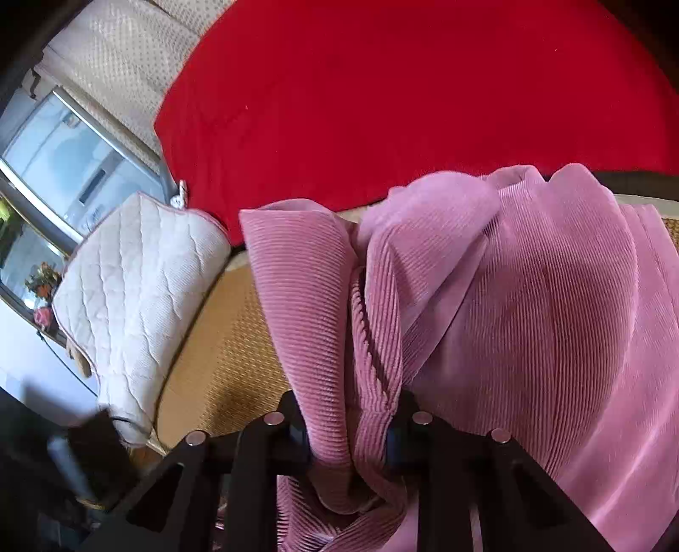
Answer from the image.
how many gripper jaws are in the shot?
two
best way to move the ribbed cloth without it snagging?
grip a bunched fold and lift slowly
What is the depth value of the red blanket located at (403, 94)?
0.22 meters
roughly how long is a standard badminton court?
A badminton court is about 13.4 metres long.
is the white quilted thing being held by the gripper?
No, the gripper is on the pink ribbed fabric.
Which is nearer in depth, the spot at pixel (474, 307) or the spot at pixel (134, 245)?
the spot at pixel (474, 307)
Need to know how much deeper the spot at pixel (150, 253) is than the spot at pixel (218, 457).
0.49 meters
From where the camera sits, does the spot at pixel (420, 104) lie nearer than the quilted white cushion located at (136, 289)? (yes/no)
yes
